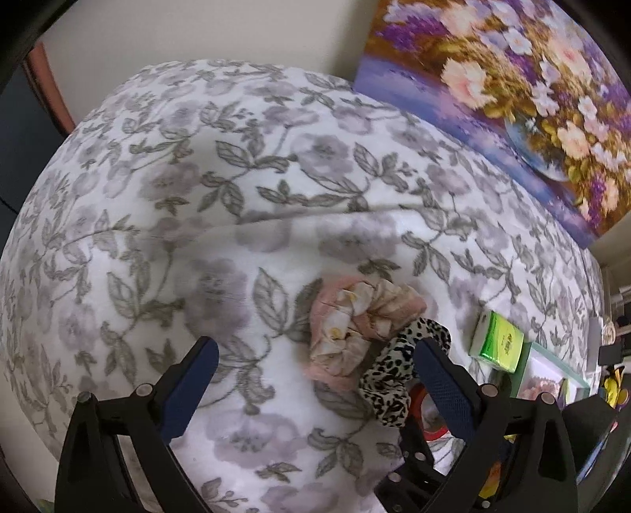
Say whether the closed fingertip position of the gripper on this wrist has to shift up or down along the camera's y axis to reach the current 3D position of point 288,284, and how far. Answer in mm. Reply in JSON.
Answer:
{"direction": "up", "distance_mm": 24}

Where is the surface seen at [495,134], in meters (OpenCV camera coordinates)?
(0.273, -0.207, 0.246)

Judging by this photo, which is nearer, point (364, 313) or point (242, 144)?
point (364, 313)

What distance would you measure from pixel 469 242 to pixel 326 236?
164 millimetres

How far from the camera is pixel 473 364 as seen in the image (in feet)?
0.619

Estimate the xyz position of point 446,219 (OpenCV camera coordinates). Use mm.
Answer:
(134, -52, 217)

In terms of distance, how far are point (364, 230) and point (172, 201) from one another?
187mm

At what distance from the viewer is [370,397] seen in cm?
14.0

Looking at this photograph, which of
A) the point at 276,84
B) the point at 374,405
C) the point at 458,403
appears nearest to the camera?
the point at 458,403

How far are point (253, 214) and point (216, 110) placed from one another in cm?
18.1

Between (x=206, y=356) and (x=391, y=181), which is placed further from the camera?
(x=391, y=181)

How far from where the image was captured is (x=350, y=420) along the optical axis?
6.53 inches

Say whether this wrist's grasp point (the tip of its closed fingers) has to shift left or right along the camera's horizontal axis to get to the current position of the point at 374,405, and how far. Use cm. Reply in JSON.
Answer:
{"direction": "right", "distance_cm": 4.0}

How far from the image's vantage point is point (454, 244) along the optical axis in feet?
0.738

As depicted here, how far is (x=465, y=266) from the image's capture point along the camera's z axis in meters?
0.218

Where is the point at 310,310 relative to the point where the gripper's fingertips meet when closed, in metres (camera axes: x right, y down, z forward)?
(-0.003, -0.004, 0.059)

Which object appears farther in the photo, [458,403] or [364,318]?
[364,318]

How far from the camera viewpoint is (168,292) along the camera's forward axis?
178 mm

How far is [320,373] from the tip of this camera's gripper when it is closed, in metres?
0.048

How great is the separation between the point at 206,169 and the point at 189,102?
160 millimetres

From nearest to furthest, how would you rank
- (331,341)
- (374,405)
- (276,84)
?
1. (374,405)
2. (331,341)
3. (276,84)

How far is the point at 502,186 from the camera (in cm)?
27.1

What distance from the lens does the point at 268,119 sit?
25.0cm

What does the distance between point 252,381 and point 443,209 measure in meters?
0.254

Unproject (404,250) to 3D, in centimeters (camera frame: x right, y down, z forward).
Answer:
(8.4, -1.9, 21.5)

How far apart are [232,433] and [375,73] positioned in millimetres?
449

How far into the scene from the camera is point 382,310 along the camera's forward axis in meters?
0.169
